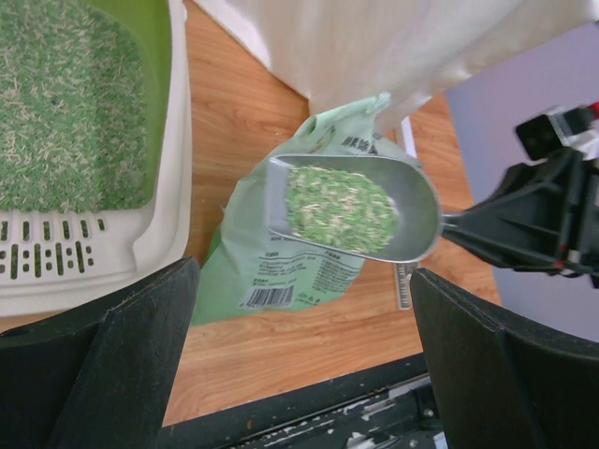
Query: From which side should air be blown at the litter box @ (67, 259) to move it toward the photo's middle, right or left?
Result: left
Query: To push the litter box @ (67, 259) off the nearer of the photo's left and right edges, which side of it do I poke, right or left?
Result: right
